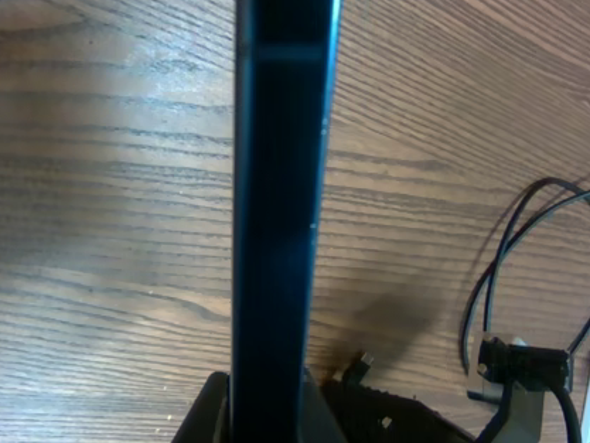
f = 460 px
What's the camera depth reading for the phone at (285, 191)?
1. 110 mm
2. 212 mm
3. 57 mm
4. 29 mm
3.
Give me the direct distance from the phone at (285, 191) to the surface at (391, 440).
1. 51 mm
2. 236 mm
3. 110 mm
2.
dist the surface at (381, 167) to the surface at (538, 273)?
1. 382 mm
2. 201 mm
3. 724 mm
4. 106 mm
2.
